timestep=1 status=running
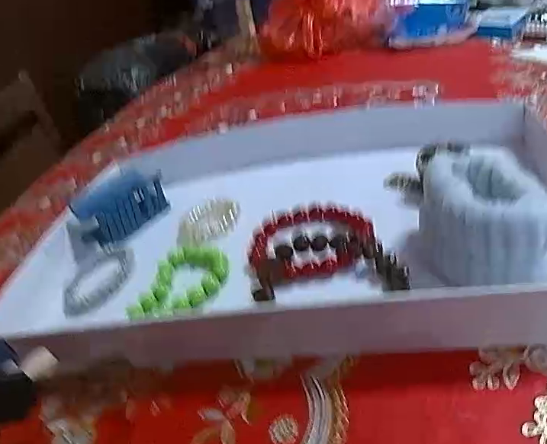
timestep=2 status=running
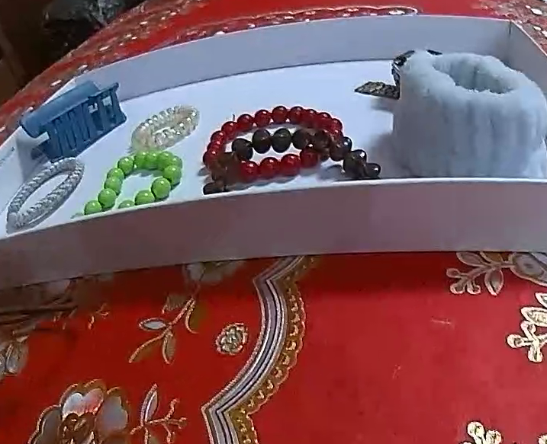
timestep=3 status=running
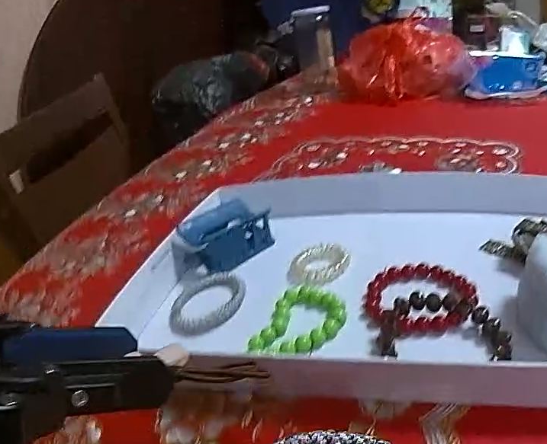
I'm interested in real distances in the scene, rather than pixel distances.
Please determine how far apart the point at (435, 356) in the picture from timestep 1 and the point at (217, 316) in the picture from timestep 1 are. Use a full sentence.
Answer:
The point at (217, 316) in the picture from timestep 1 lies at a distance from the point at (435, 356) in the picture from timestep 1 of about 8.8 cm.
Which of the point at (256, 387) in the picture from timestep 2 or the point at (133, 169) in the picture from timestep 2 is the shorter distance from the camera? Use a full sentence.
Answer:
The point at (256, 387) in the picture from timestep 2 and the point at (133, 169) in the picture from timestep 2 differ in depth, and the closer of them is the point at (256, 387) in the picture from timestep 2.
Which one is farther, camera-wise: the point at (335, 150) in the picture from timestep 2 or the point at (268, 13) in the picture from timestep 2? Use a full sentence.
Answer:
Of the point at (335, 150) in the picture from timestep 2 and the point at (268, 13) in the picture from timestep 2, the one farther from the camera is the point at (268, 13) in the picture from timestep 2.
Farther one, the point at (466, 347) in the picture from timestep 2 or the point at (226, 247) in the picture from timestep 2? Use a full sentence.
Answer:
Between the point at (466, 347) in the picture from timestep 2 and the point at (226, 247) in the picture from timestep 2, the one lying at greater depth is the point at (226, 247) in the picture from timestep 2.
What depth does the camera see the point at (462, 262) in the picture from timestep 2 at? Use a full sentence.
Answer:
The range from the camera to the point at (462, 262) in the picture from timestep 2 is 15.4 cm.
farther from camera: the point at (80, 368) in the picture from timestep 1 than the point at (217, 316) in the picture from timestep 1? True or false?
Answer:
True
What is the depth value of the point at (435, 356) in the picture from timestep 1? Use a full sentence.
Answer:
From where the picture was taken, the point at (435, 356) in the picture from timestep 1 is about 17.2 cm away.
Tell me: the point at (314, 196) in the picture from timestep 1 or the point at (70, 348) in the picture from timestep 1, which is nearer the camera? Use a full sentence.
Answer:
Between the point at (314, 196) in the picture from timestep 1 and the point at (70, 348) in the picture from timestep 1, the lens is nearest to the point at (70, 348) in the picture from timestep 1.
